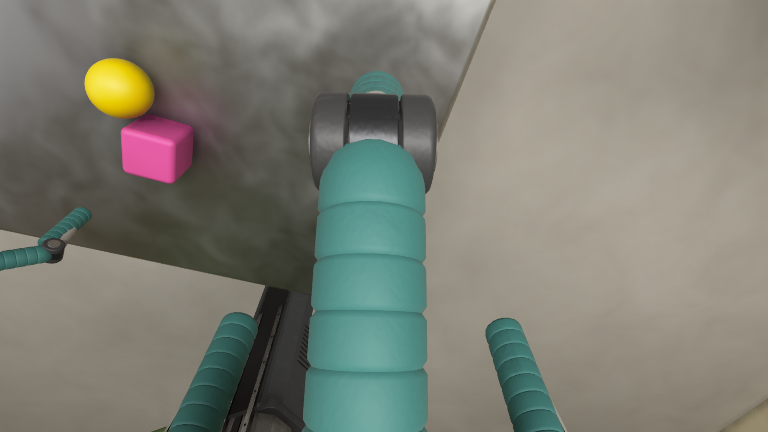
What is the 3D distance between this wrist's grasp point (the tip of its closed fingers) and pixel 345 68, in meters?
0.29

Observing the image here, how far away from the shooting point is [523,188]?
1413 mm

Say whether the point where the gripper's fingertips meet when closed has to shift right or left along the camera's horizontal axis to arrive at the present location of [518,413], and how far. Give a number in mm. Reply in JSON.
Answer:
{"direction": "right", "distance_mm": 44}

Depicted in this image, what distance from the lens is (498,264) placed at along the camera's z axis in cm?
161.1

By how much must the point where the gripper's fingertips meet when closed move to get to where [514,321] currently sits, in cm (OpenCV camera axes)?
(5.2, 2.2, 1.1)

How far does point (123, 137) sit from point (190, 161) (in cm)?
6.8

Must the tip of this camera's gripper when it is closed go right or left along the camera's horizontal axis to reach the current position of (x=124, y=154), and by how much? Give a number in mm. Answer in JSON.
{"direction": "left", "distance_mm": 246}

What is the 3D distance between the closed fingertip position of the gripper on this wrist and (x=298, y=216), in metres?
0.35

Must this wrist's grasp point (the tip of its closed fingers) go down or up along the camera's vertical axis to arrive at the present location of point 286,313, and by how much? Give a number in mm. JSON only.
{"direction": "down", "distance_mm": 194}

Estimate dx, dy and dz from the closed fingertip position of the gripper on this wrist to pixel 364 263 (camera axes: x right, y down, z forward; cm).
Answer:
(0.1, -1.2, -9.1)

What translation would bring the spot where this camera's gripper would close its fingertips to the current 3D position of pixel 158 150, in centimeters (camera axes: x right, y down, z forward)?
(-21.2, -8.0, 23.3)

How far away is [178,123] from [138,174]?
64mm

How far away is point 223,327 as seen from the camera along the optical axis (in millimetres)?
136

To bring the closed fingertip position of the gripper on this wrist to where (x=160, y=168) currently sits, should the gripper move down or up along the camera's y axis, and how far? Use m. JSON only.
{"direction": "up", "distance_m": 0.064}

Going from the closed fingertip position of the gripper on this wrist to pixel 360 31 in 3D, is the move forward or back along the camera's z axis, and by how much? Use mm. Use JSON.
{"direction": "forward", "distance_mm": 223}

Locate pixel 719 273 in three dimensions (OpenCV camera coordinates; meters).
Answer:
(1.443, 0.247, 1.642)

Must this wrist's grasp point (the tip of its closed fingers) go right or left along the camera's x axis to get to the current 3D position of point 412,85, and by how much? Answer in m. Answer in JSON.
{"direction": "right", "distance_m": 0.032}

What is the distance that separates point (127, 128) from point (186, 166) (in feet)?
0.21

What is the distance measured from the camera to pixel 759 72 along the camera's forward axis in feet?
3.91

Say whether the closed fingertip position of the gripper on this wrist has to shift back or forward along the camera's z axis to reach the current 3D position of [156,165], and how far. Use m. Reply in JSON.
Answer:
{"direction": "forward", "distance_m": 0.242}
